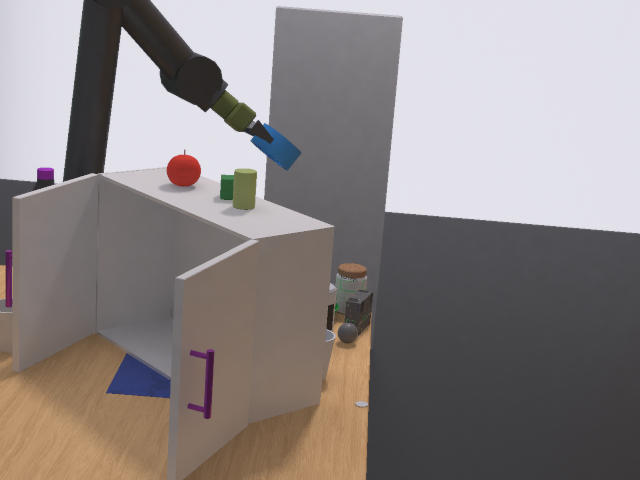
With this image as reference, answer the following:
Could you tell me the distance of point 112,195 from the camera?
6.793 ft

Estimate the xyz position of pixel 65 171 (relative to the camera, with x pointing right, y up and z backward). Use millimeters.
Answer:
(-501, 135, -2208)

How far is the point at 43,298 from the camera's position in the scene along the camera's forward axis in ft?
6.400

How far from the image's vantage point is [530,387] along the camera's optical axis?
13.896ft

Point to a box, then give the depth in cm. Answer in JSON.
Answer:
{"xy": [359, 310], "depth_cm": 220.4}

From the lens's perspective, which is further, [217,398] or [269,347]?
[269,347]

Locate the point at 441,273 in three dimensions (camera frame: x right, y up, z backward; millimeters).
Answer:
(601, -166, -5552)

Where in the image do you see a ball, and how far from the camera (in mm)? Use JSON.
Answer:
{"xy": [347, 333], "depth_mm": 2156}

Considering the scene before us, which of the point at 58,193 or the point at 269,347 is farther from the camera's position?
the point at 58,193

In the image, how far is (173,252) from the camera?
2190 mm

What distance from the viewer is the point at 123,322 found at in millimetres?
2160

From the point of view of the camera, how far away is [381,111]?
4225mm

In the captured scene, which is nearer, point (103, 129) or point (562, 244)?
point (103, 129)

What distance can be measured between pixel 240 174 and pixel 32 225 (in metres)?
0.362

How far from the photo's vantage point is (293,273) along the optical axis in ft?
5.844

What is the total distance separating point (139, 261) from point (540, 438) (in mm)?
2090

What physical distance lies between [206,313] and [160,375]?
42.1 cm

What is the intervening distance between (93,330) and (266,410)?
46.6 centimetres

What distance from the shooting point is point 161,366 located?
198.4 cm
